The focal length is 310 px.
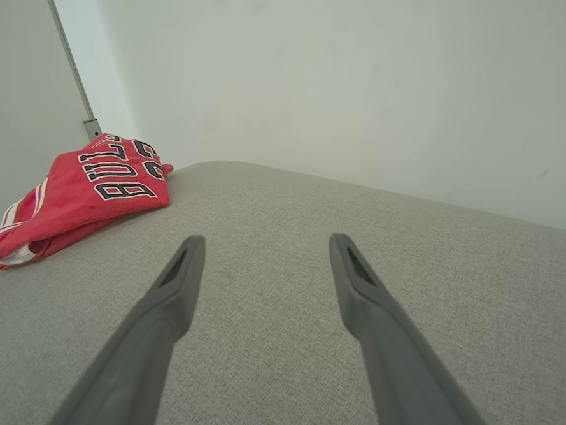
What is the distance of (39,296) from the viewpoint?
0.296 m

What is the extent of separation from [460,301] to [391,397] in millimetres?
187

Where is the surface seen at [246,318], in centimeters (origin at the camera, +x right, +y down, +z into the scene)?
(-2.7, 7.9, 22.6)

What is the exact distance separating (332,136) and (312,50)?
0.157 meters

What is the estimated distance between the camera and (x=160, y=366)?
7.0 centimetres

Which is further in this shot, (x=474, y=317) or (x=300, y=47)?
(x=300, y=47)

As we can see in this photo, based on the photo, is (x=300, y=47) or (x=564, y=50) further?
(x=300, y=47)

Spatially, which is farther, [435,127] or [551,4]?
[435,127]

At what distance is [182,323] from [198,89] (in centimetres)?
83.4

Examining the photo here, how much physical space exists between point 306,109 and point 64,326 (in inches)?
21.65

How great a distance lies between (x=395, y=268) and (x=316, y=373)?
11.3 cm

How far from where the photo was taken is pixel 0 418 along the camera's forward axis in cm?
19.2

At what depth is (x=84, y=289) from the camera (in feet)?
0.951

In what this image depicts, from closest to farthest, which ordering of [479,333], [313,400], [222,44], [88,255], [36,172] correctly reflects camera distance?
[313,400]
[479,333]
[88,255]
[222,44]
[36,172]

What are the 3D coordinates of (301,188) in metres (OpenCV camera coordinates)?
(0.025, -0.031, 0.420)

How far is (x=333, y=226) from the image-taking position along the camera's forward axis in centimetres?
31.8

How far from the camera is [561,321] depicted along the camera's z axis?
0.635 feet

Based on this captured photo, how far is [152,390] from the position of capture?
0.064 m

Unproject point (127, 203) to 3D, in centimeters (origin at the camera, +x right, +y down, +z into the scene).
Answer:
(-19.7, -1.1, 39.1)

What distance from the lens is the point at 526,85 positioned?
42.0 cm

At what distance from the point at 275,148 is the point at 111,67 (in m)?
0.667

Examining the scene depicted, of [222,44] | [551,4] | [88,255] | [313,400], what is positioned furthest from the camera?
[222,44]

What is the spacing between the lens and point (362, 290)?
3.36 inches
